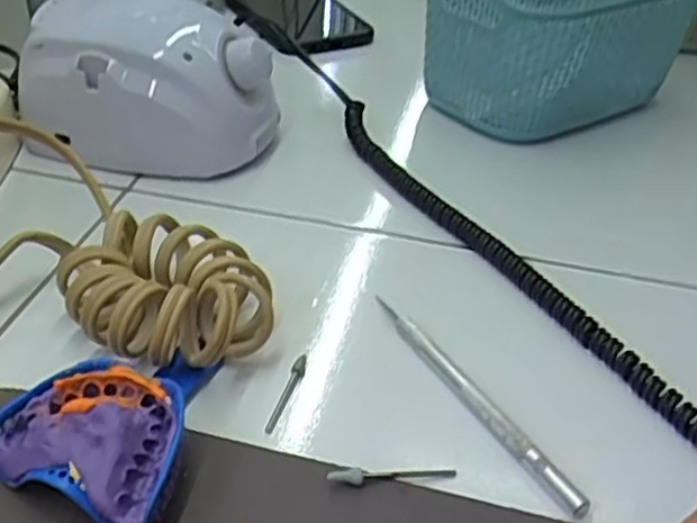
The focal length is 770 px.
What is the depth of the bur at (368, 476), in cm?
28.2
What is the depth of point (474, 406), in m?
0.309
